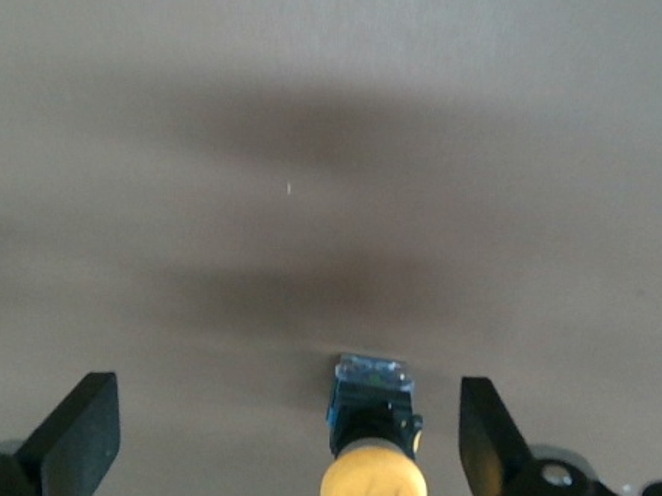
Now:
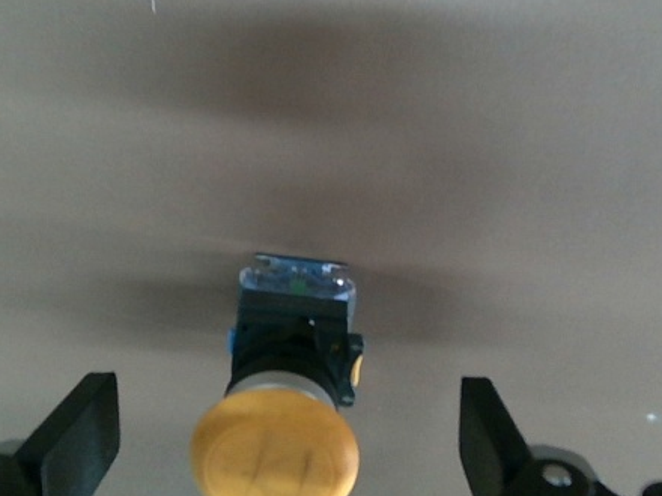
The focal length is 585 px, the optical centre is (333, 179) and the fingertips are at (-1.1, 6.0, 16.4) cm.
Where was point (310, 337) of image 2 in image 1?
[389, 416]
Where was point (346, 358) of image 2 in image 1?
[411, 431]
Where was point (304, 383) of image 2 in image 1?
[387, 444]
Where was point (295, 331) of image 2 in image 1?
[379, 412]
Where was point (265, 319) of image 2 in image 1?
[356, 402]
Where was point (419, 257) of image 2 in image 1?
[461, 360]
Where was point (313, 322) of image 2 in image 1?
[390, 406]
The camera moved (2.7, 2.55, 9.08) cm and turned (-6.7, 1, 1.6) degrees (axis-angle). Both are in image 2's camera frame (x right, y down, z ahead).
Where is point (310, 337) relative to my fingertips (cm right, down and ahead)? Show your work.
Same point in image 1: (389, 416)
Lens distortion: small
Corrected for the turn = (389, 416) rotated by (6.7, -1, -1.6) degrees = (382, 338)
Disparity in x = 382 - 310 = 72 px
Pixels from centre = 382 - 333 = 49 px
Depth = (focal length * move right - pixels from centre * move ahead) / disparity = (585 * 2.7 - 49 * 9.08) / 72 = (1579.5 - 444.92) / 72 = 1134.58 / 72 = 15.8 cm
Right of the camera = (x - centre x) * depth / focal length = (310 - 333) * 15.8 / 585 = -0.6 cm
Down from the camera = (y - centre y) * depth / focal length = (337 - 179) * 15.8 / 585 = 4.3 cm
From the fingertips = (right, down, depth) - fingertips = (-0.6, 4.3, 15.8) - (-1.1, 6.0, 16.4) = (0.5, -1.7, -0.6) cm
Between the fingers? maybe
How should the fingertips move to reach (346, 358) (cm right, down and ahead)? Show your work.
Same point in image 1: (411, 431)
Lens distortion: small
Corrected for the turn = (411, 431) rotated by (6.7, -1, -1.6) degrees = (403, 351)
Disparity in x = 403 - 346 = 57 px
Pixels from centre = 403 - 333 = 70 px
Depth = (focal length * move right - pixels from centre * move ahead) / disparity = (585 * 2.7 - 70 * 9.08) / 57 = (1579.5 - 635.6) / 57 = 943.9 / 57 = 16.6 cm
Right of the camera = (x - centre x) * depth / focal length = (346 - 333) * 16.6 / 585 = 0.4 cm
Down from the camera = (y - centre y) * depth / focal length = (358 - 179) * 16.6 / 585 = 5.1 cm
From the fingertips = (right, down, depth) - fingertips = (0.4, 5.1, 16.6) - (-1.1, 6.0, 16.4) = (1.5, -0.9, 0.2) cm
Between the fingers? yes
